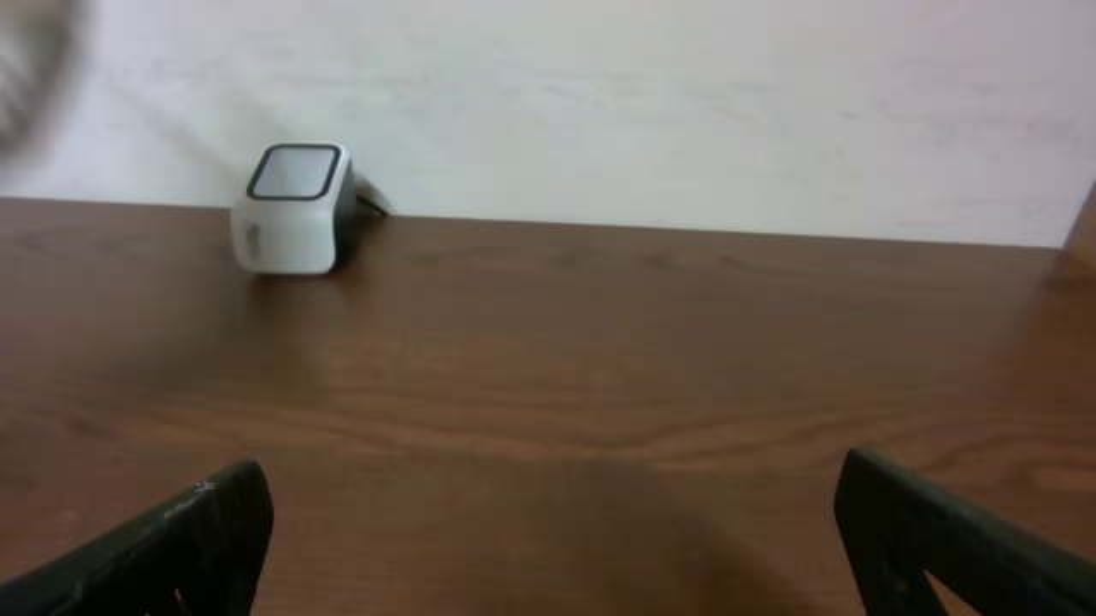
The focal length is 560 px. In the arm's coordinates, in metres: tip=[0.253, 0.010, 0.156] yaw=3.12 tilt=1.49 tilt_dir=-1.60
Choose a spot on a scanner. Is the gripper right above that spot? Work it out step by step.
Scanner: pixel (295, 209)
Where the gripper would land: below the image
Error right in the image: about -0.207 m
Error up in the image: about 0.379 m
Image right, in the arm's axes = (cos(yaw), sin(yaw)) = (cos(3.12), sin(3.12)) = (-1.000, 0.022)
Image up, in the arm's axes = (-sin(yaw), cos(yaw)) = (-0.022, -1.000)
Move = error right * image right + error up * image up = -0.207 * (-1.000, 0.022) + 0.379 * (-0.022, -1.000) = (0.199, -0.384) m
Goal = tip + move = (0.253, 0.010) + (0.199, -0.384) = (0.452, -0.374) m
Distance to move = sqrt(0.199^2 + (-0.384)^2) = 0.433 m
Lined up (within 0.02 m)? 0.433 >= 0.02, so no
